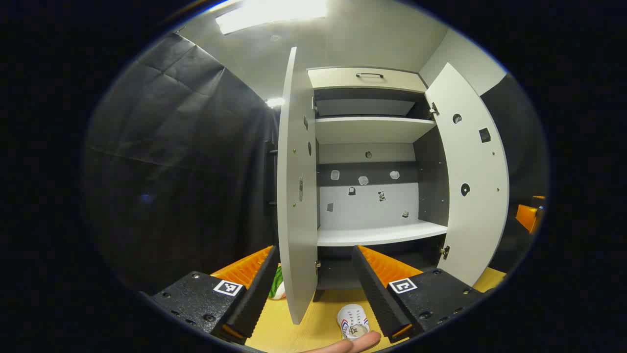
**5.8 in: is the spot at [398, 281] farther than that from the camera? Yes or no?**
no

